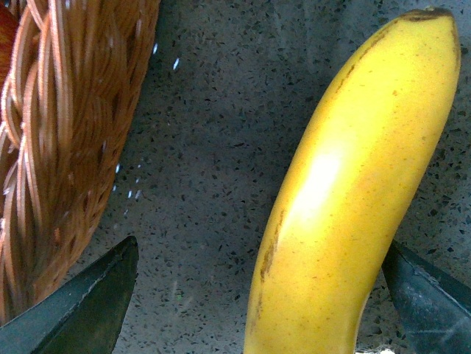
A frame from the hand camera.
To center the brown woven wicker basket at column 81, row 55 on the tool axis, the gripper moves 4 cm left and 6 cm up.
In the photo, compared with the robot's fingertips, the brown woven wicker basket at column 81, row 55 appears higher.
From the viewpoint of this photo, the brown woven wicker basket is 6 cm away.
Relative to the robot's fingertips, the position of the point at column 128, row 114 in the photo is higher.
